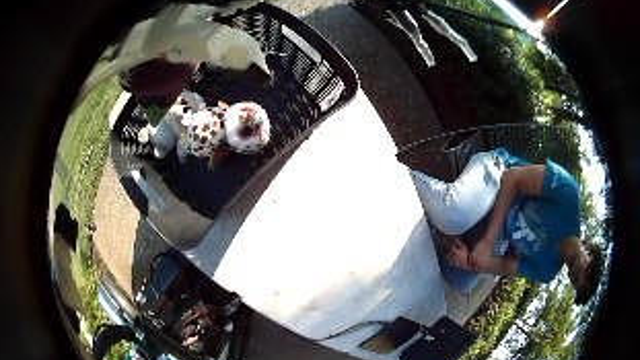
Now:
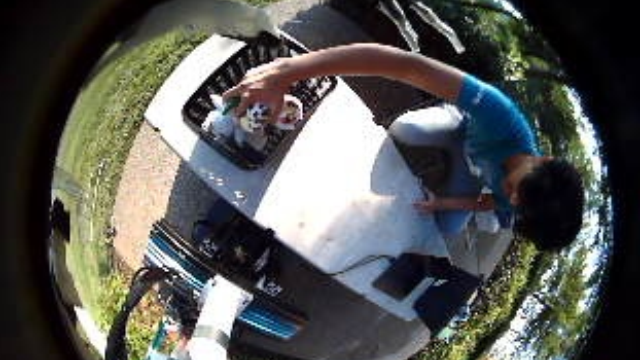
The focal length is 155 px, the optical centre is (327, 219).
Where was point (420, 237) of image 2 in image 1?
[423, 301]
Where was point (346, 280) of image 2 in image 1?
[329, 344]
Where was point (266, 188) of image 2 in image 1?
[228, 244]
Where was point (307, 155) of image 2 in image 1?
[291, 203]
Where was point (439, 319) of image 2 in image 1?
out of view
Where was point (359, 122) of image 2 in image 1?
[376, 158]
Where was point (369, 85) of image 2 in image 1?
[387, 102]
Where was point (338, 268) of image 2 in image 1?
[320, 335]
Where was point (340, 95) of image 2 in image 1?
[355, 113]
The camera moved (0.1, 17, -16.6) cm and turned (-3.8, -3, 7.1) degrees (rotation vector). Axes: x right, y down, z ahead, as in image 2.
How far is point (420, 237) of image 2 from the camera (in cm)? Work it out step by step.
Match in image 1: (423, 301)
Lens distortion: too large to triangulate
Depth ≈ 75.9 cm
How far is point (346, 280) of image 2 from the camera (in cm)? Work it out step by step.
Match in image 1: (329, 344)
Lens distortion: too large to triangulate
Depth ≈ 72.8 cm
